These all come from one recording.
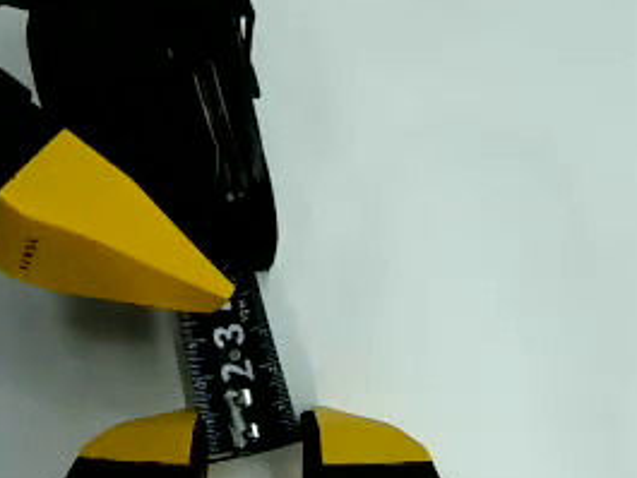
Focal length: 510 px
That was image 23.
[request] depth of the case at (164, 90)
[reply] 11.1 centimeters
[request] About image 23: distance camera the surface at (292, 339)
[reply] 14.4 centimeters
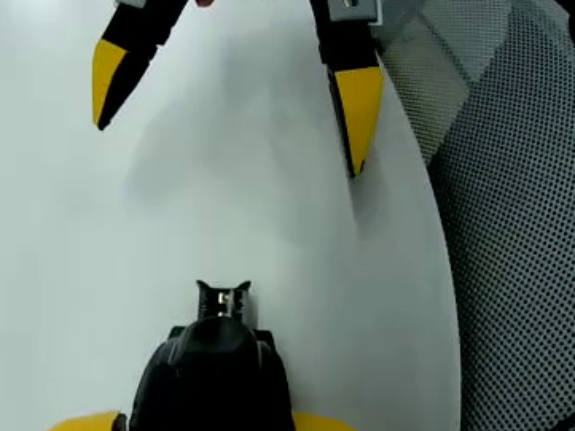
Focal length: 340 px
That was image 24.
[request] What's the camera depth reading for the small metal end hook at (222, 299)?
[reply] 15.5 centimeters
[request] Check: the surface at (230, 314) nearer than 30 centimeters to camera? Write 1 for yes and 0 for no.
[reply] 1
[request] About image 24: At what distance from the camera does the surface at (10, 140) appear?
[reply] 19.5 centimeters
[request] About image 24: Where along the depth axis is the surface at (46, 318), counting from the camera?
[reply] 14.2 centimeters
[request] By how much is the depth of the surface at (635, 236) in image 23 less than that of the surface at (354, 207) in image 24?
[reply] 4.6 centimeters
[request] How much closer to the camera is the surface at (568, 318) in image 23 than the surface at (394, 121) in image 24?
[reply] 10.1 centimeters
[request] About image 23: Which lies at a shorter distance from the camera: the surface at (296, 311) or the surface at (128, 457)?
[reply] the surface at (128, 457)
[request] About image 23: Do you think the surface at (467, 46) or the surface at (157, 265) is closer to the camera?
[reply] the surface at (157, 265)
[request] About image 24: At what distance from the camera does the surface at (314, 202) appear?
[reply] 20.1 centimeters
